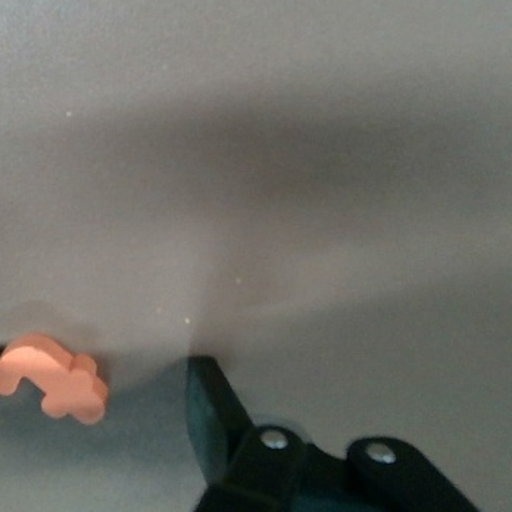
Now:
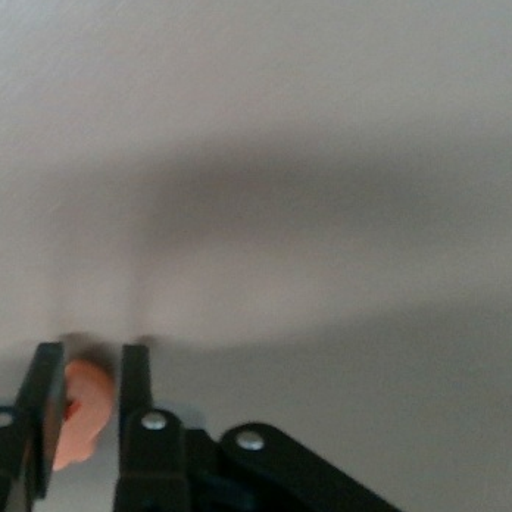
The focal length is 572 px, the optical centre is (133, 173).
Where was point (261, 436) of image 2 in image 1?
on the gripper
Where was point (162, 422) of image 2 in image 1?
on the gripper
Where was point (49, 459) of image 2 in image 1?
on the gripper
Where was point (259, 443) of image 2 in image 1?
on the gripper
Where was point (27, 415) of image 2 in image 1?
on the gripper
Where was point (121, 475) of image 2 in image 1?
on the gripper
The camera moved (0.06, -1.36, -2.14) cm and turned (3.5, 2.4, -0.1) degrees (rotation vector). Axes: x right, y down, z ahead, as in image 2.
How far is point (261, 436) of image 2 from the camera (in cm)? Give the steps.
In image 1: it moves with the camera, so can't triangulate
Estimated depth ≈ 11.0 cm
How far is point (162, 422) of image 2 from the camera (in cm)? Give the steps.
In image 1: it moves with the camera, so can't triangulate
Estimated depth ≈ 11.7 cm
